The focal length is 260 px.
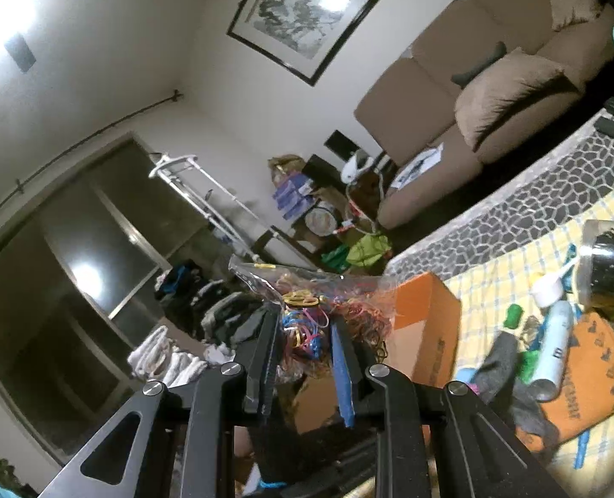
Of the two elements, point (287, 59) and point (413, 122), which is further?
point (287, 59)

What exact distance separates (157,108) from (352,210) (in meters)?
2.217

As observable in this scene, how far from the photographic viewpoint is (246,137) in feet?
7.381

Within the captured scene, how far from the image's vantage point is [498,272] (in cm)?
34.4

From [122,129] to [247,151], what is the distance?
4.205 ft

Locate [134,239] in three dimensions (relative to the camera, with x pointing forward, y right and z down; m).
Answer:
(1.587, -1.236, -0.068)

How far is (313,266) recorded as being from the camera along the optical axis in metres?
1.521

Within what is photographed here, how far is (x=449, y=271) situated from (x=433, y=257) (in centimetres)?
9.5

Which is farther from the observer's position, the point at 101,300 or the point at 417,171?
the point at 101,300

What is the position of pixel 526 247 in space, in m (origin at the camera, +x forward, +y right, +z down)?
(0.312, 0.353, -0.003)

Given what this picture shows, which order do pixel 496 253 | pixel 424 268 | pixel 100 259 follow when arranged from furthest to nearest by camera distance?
pixel 100 259 → pixel 424 268 → pixel 496 253

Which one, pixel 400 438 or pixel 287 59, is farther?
pixel 287 59

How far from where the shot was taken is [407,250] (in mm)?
712

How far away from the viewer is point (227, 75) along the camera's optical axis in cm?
190.7

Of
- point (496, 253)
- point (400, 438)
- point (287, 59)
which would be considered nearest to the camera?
point (400, 438)

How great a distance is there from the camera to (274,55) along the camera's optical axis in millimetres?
1633

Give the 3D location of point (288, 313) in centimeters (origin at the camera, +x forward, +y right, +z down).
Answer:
(12.7, -0.9, 3.2)

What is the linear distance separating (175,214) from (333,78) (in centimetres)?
155.0

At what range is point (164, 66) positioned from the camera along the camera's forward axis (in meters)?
1.758

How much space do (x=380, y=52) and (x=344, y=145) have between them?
2.466ft

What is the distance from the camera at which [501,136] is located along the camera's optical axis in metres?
0.680

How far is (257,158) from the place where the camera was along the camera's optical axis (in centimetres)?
230.9

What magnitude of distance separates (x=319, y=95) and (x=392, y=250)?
1.252 metres
